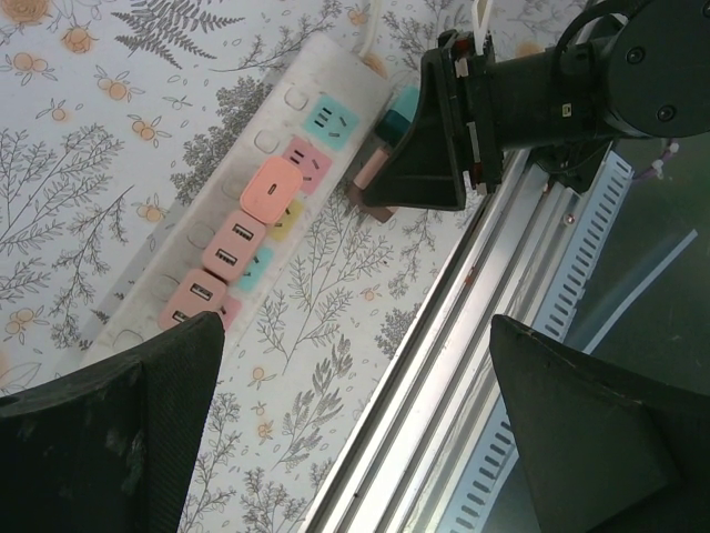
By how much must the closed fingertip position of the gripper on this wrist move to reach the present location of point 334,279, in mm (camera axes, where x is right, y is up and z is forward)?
(-14, 9, 203)

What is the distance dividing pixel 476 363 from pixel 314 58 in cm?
28.7

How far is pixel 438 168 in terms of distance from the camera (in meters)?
0.29

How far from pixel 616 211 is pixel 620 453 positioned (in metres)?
0.45

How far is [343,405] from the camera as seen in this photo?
34.5 cm

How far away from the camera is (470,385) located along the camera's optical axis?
37.9 cm

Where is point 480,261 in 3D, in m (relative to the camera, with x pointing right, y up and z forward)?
(0.119, 0.005, 0.396)

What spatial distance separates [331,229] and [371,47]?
168 millimetres

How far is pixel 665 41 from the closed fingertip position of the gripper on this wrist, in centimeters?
16.8

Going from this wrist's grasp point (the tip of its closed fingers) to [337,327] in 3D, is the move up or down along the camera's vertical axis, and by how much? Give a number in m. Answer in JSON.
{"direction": "down", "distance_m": 0.029}

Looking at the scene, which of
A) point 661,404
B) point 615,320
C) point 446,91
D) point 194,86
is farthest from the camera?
point 615,320

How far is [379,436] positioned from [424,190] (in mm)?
199

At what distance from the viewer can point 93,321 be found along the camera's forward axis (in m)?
0.30

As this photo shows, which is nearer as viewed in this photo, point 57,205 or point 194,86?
point 57,205

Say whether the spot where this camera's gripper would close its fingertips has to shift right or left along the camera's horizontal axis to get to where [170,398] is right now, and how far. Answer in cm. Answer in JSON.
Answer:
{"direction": "left", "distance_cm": 4.7}

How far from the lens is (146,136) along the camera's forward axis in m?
0.32

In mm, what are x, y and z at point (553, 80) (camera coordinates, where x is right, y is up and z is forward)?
(114, 106, 244)

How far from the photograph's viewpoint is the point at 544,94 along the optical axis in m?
0.25

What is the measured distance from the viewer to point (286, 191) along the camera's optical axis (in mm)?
274

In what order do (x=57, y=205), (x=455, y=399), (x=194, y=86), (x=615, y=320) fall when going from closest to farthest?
(x=57, y=205) → (x=194, y=86) → (x=455, y=399) → (x=615, y=320)

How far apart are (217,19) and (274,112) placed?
102mm

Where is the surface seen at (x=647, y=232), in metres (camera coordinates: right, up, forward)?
(0.315, 0.037, 0.457)

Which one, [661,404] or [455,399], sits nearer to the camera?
[661,404]

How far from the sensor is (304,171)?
323 mm

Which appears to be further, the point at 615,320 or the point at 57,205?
the point at 615,320

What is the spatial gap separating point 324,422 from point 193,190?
205 mm

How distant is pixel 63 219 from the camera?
300mm
